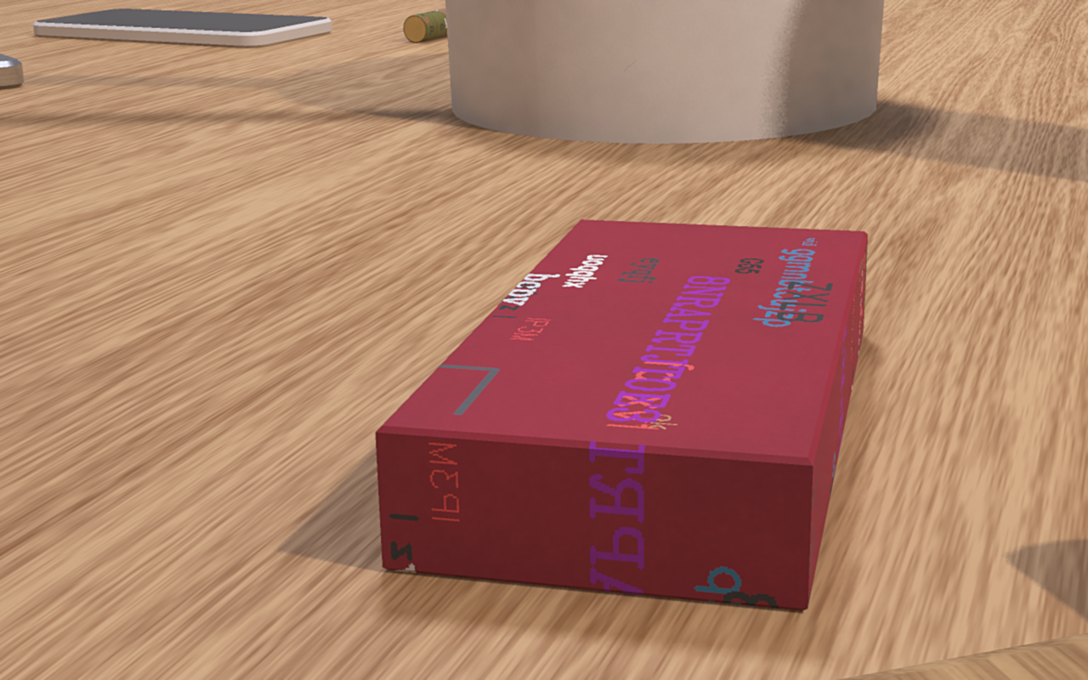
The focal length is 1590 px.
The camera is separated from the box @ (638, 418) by 22.8 cm.
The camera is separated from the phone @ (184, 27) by 83.1 cm.
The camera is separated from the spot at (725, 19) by 53.4 cm.
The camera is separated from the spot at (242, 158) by 53.5 cm.
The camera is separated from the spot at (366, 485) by 26.5 cm.
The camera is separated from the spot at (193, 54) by 79.0 cm.
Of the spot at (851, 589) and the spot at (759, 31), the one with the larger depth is the spot at (759, 31).
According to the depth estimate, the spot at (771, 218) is 44.1 cm from the camera.
